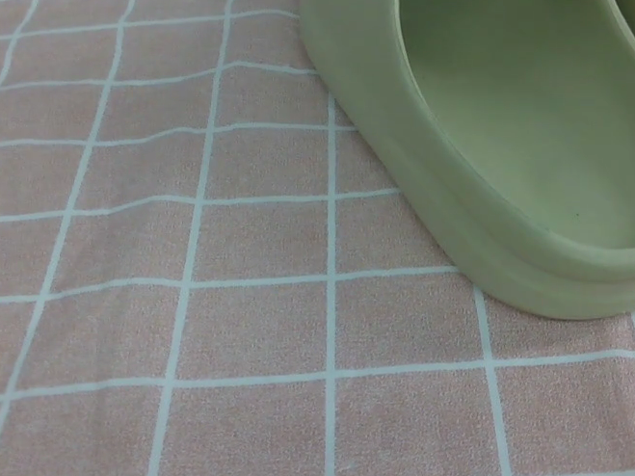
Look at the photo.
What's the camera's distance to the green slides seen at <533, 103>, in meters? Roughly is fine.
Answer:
0.32
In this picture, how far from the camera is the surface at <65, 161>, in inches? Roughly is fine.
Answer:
14
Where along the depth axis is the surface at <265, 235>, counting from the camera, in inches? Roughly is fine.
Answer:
12
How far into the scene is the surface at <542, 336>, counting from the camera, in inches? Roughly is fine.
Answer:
11
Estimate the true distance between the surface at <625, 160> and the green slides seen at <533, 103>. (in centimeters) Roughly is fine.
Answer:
5
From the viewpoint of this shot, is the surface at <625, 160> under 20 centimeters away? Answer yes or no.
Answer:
no
